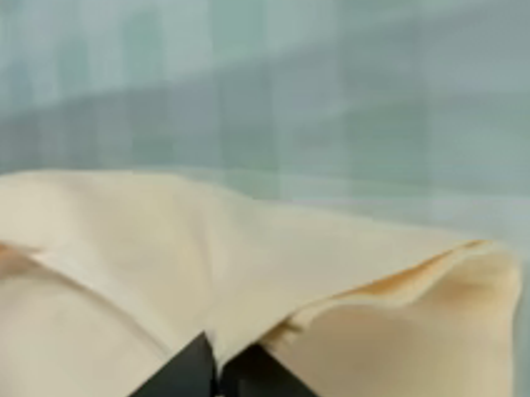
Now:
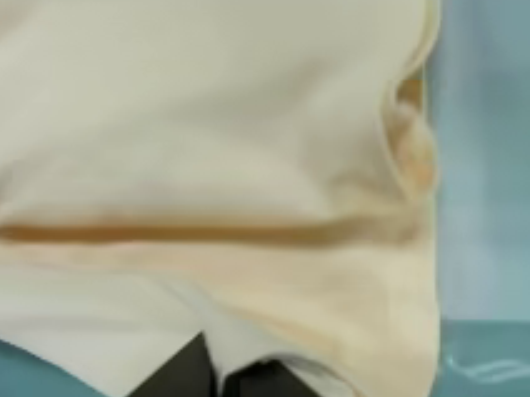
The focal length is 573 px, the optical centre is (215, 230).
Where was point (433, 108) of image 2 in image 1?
out of view
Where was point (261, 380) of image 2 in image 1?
on the gripper
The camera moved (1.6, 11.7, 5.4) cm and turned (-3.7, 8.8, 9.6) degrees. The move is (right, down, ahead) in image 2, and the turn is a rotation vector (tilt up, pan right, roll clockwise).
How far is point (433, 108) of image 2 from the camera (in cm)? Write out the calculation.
Match in image 1: out of view, so can't triangulate
Depth by eye ≈ 20.0 cm
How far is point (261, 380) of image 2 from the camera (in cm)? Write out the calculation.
Match in image 1: it moves with the camera, so can't triangulate
Depth by eye ≈ 14.6 cm
